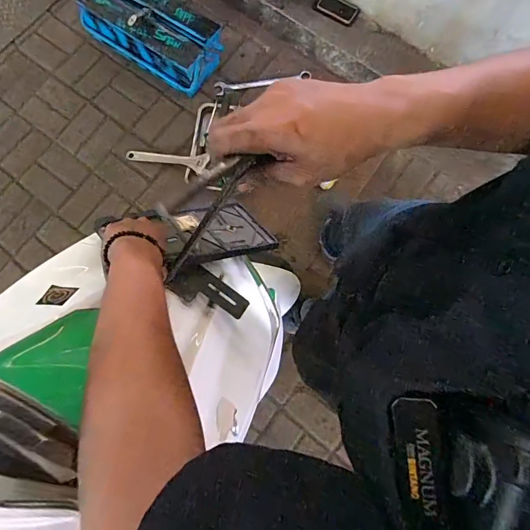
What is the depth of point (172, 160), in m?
1.406
